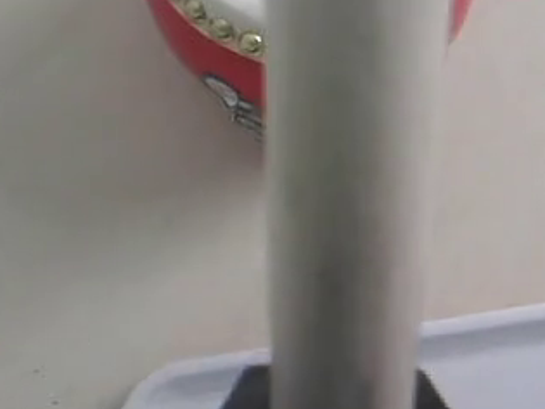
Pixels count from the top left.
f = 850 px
(1) Find the depth of the point at <442, 222>. Tell me briefly.
Solution: About 15.4 inches from the camera.
(2) Between the point at <307, 32> and the point at <502, 208>, how far is it? Tell me briefly.
Solution: Somewhere around 13.5 inches.
(3) Estimate the camera's range to the point at <538, 238>. Tell me briefly.
Solution: Depth: 15.2 inches.
(4) For this image, determine the depth of the point at <307, 32>. Tell me briefly.
Solution: It's roughly 2.5 inches from the lens.
(5) Camera-to-point at <502, 208> range? Tell me briefly.
Solution: About 15.3 inches.
(6) The point at <538, 238> is how far from the point at <92, 92>? Tell me briefly.
Solution: Around 8.6 inches.
(7) The point at <213, 222> or the point at <379, 103>: which one is nearer the camera? Tell me briefly.
Solution: The point at <379, 103>, it seems.
